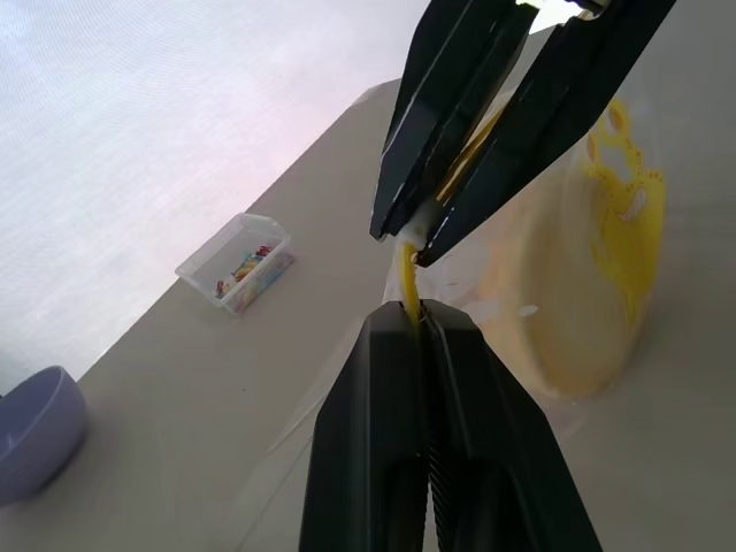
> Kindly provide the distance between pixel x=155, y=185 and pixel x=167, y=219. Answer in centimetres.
About 5.9 cm
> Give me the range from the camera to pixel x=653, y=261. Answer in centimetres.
About 17.8 cm
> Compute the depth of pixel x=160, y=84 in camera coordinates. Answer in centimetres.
About 72.3 cm
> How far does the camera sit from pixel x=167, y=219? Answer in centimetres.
About 78.1 cm
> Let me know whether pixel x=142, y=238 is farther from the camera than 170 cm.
No
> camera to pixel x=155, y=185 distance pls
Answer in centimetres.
About 75.8 cm
